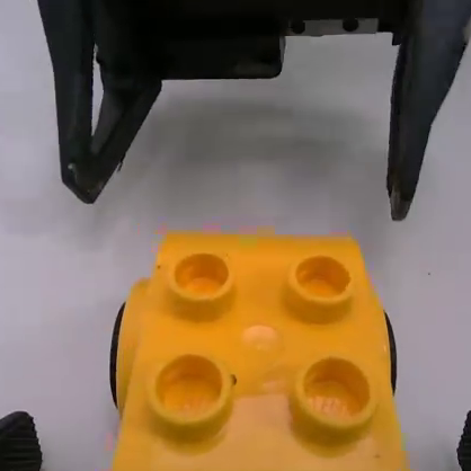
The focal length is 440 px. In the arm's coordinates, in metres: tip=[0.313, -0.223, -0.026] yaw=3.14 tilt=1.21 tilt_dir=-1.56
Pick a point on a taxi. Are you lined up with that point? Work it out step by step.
Taxi: at (256, 338)
Spot straight below the gripper: (250, 434)
Offset right in the image ≈ 0.002 m
Offset up in the image ≈ 0.005 m
Image right, in the arm's axes = (cos(yaw), sin(yaw)) = (cos(3.14), sin(3.14)) = (-1.000, 0.002)
Image up, in the arm's axes = (-sin(yaw), cos(yaw)) = (-0.002, -1.000)
Move = offset right × image right + offset up × image up = 0.002 × (-1.000, 0.002) + 0.005 × (-0.002, -1.000) = (-0.002, -0.005) m
Goal = tip + move = (0.313, -0.223) + (-0.002, -0.005) = (0.311, -0.228) m
Length of the move = √((-0.002)² + (-0.005)²) = 0.005 m
Lined up (within 0.02 m)? 0.005 < 0.02, so yes
